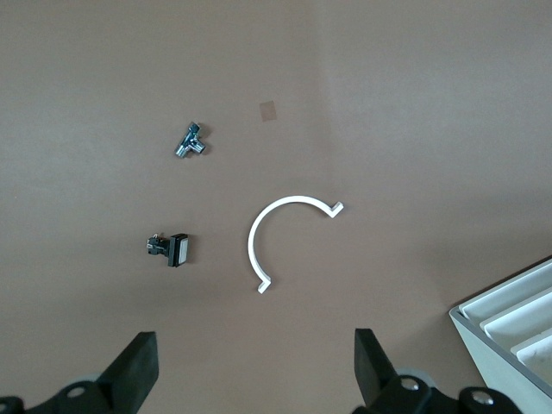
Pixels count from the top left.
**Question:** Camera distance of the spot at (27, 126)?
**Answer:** about 53.7 cm

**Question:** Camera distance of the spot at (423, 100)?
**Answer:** about 53.7 cm

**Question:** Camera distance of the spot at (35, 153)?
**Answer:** about 54.2 cm

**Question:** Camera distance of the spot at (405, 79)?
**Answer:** about 53.2 cm

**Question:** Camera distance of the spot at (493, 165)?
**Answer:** about 55.0 cm

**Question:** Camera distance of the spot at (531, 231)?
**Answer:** about 56.3 cm

